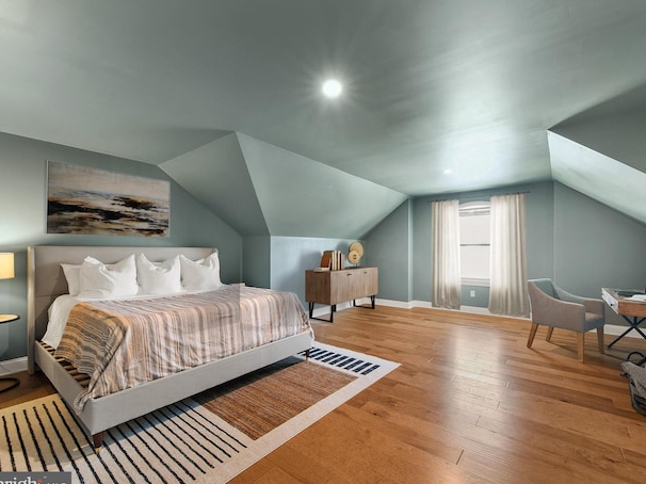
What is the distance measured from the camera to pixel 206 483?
153 centimetres

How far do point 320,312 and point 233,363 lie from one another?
2890 millimetres

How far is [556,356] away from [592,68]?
285cm

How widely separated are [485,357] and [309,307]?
2.72 metres

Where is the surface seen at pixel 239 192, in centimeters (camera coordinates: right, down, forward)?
(-104, -62, 381)

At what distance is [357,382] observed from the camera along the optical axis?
8.69 ft

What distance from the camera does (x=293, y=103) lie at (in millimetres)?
2373

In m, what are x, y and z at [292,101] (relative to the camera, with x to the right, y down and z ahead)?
(-0.23, -1.08, 2.34)

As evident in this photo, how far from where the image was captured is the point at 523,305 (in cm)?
482

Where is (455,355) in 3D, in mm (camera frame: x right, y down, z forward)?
(1473, 1258, 3308)

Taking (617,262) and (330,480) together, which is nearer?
(330,480)

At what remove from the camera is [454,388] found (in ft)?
8.33

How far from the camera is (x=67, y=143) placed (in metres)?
3.21

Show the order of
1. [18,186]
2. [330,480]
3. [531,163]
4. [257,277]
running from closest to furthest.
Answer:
[330,480] → [18,186] → [531,163] → [257,277]

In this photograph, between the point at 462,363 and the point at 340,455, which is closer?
the point at 340,455

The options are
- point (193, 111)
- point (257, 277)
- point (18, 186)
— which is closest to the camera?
point (193, 111)

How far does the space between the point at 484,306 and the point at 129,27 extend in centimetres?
579

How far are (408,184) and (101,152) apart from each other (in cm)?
421

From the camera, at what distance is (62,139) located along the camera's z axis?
3.09 meters

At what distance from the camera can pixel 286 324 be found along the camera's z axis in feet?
9.84

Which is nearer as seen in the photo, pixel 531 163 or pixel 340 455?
pixel 340 455

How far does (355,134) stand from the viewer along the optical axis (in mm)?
2978

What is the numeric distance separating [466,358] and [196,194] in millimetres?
3958
